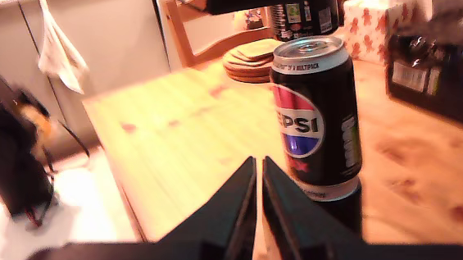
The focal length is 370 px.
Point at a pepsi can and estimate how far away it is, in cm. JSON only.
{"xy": [311, 71], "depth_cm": 26.1}
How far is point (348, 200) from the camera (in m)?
0.311
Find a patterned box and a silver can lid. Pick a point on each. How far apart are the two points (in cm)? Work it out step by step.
Patterned box: at (368, 25), depth: about 78.1 cm
Silver can lid: at (306, 55), depth: about 26.6 cm
Offset across the image: about 23.1 cm
Depth offset = 78.1 - 26.6 = 51.5 cm
Distance = sqrt(offset across the image^2 + depth offset^2) = sqrt(23.1^2 + 51.5^2) = 56.4 cm
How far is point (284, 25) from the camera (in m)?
0.344
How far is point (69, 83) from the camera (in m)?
1.867
